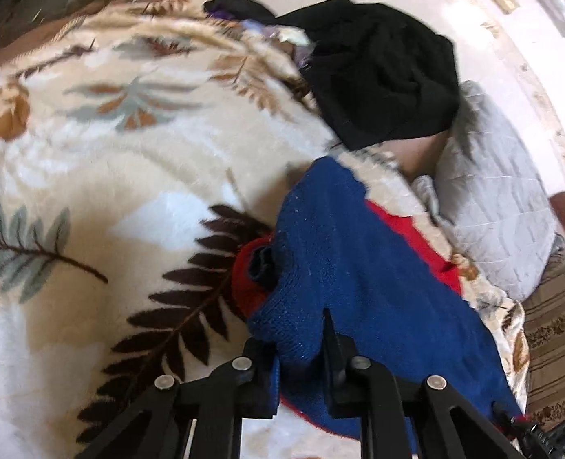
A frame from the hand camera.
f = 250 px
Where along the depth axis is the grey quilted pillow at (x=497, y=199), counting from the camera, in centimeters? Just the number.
36.7
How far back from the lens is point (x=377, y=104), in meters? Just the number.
0.382
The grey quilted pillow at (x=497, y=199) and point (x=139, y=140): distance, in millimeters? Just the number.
578
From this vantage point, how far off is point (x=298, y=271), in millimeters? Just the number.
115
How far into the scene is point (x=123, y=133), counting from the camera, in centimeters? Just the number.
14.9
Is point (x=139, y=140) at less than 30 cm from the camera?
yep
